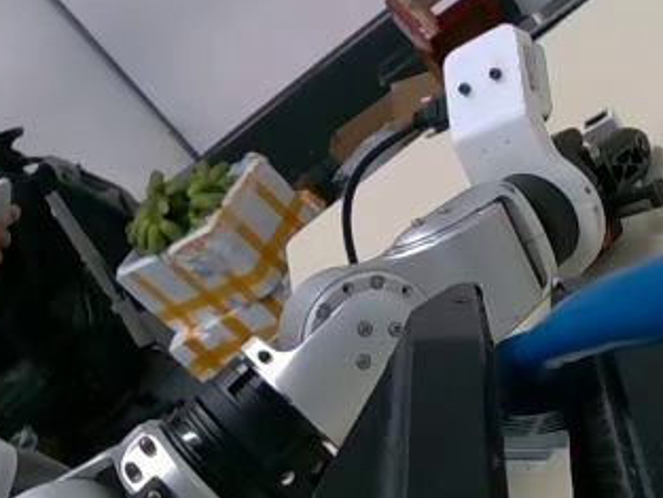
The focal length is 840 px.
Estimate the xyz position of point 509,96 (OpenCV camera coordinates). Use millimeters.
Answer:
(76, -65, 351)

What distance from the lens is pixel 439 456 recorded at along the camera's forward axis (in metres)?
0.064

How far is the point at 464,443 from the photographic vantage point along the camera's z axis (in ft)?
0.214

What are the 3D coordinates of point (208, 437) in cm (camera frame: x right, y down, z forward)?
(-4.0, 6.3, 28.4)

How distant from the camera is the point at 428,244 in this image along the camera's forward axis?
0.968ft

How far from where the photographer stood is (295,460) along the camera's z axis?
11.12 inches

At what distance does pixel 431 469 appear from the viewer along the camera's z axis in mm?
63

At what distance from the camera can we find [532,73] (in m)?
0.367

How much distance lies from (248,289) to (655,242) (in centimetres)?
115.4

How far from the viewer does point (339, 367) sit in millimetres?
279

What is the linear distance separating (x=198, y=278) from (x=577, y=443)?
1455mm

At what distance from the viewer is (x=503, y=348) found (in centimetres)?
8.2

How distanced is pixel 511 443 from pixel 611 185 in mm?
314

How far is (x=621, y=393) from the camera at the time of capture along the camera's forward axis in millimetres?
69

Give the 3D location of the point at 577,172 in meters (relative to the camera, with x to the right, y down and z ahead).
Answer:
(0.104, -0.032, 0.342)
